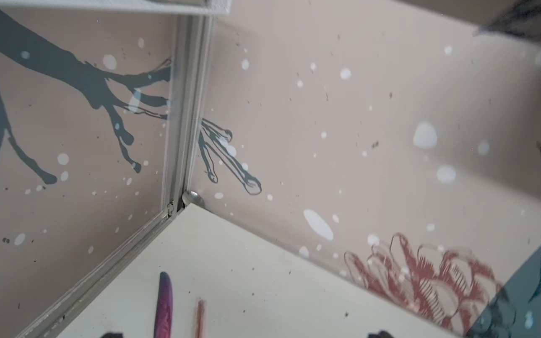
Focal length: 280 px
Checking: how far is the counter at (285, 268) from my camera right now? I need it in cm. Digits only. 46.0
Does the point at (86, 163) lie beyond 60 cm of the camera? Yes or no? no
Using depth, how far is the counter at (285, 268) from the point at (260, 16)? I need it in cm. Digits only. 36.0
